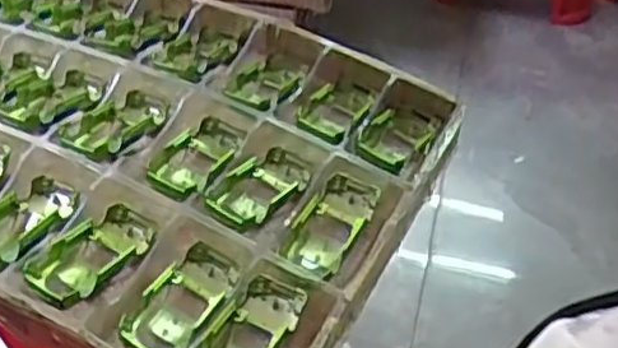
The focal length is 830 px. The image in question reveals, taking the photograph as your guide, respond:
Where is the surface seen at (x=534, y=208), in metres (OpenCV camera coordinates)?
(0.398, 0.062, 1.510)

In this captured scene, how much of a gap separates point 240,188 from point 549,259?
885 mm

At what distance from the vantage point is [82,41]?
922 millimetres

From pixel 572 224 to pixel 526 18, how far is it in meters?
0.789

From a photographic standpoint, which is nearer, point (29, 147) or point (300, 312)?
point (300, 312)

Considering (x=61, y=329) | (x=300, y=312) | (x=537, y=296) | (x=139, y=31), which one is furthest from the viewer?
(x=537, y=296)

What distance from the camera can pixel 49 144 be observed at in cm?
77.4

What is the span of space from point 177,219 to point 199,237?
0.025 meters

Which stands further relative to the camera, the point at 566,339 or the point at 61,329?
the point at 61,329

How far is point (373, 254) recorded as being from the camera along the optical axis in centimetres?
75.0

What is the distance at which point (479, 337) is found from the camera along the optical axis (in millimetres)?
1273

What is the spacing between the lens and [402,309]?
1.302m

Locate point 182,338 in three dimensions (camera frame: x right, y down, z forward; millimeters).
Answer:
(-104, 136, 674)

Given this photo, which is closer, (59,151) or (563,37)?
(59,151)

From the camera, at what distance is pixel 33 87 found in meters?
0.856

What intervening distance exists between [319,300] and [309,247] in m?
0.074

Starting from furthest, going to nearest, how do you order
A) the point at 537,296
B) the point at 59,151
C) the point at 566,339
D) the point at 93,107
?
the point at 537,296
the point at 93,107
the point at 59,151
the point at 566,339

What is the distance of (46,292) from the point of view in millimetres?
657

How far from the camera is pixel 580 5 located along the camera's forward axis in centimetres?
214.6

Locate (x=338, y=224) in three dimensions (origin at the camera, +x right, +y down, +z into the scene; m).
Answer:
(0.027, 0.049, 0.797)

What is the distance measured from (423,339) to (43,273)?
0.727m

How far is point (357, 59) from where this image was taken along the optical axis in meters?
0.949

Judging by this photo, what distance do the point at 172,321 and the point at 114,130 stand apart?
0.822 feet
